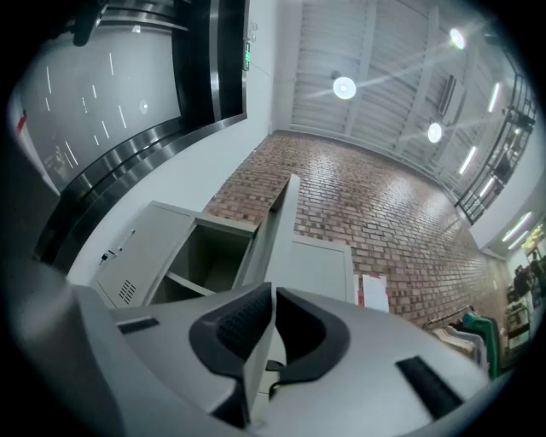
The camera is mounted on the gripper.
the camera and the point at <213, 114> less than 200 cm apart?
yes

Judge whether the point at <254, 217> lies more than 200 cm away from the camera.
no

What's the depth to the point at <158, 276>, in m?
0.296 m

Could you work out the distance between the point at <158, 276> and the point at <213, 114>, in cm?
112.8 cm

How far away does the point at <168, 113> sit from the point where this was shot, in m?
0.615 m

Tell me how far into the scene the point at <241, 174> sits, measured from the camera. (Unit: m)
1.448 m

